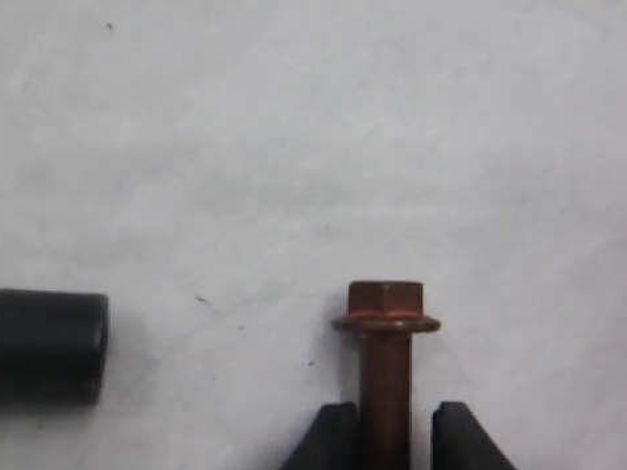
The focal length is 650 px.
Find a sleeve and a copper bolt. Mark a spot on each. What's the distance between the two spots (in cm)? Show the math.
Sleeve: at (29, 345), depth ≈ 9.7 cm
Copper bolt: at (386, 363), depth ≈ 11.4 cm
Difference in the image plane ≈ 5.2 cm
Depth difference = 11.4 - 9.7 = 1.7 cm
Total distance = √(difference in the image plane² + depth difference²) = √(5.2² + 1.7²) = 5.5 cm
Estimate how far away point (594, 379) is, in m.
0.141
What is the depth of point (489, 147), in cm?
14.1
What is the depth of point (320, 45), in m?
0.131
